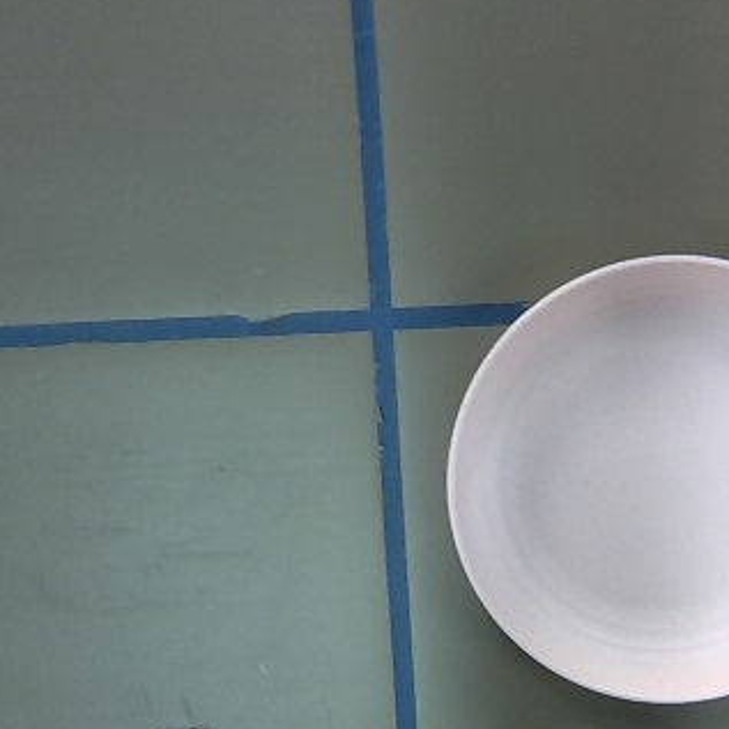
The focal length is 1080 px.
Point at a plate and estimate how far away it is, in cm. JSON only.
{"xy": [672, 513], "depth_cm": 48.6}
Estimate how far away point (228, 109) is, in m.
0.459
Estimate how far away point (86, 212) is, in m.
0.466
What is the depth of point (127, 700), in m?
0.506
